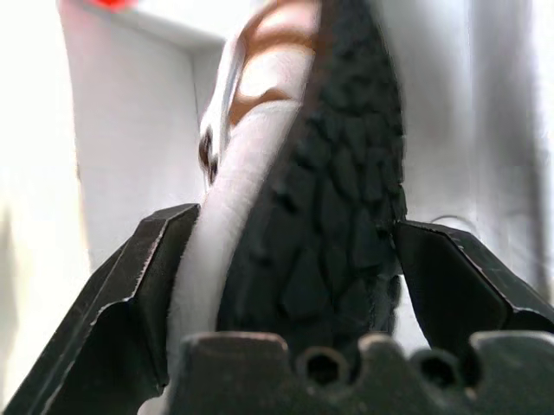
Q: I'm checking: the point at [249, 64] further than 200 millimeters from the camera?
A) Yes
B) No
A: B
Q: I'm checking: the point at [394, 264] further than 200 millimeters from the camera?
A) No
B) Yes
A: A
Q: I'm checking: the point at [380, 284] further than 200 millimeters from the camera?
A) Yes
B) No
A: B
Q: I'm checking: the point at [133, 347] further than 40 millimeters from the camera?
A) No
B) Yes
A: B
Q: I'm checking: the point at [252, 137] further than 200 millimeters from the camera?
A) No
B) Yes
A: A
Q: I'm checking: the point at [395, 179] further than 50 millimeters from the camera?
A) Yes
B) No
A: A
